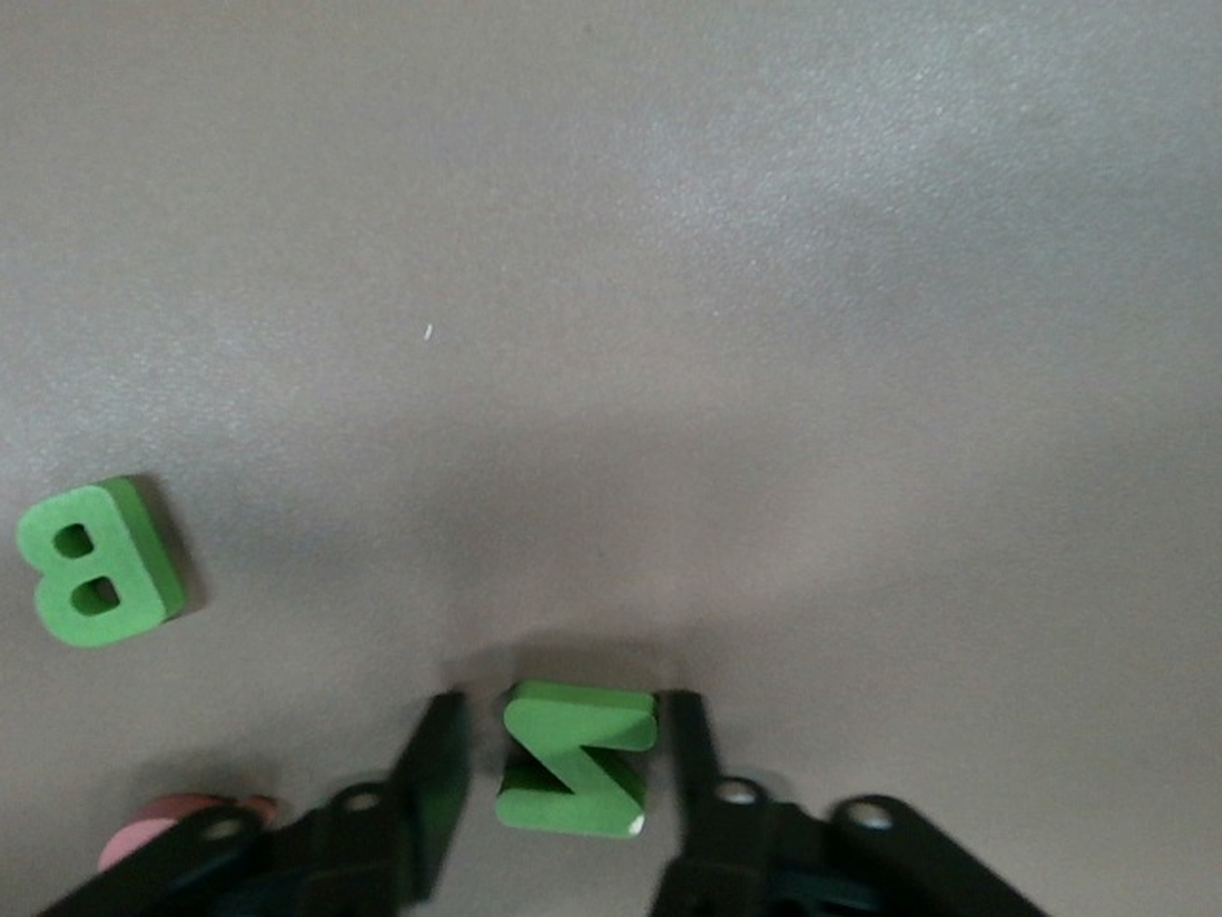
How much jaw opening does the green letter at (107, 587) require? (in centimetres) About 2.5 cm.
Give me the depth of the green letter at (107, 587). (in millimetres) About 151 mm.
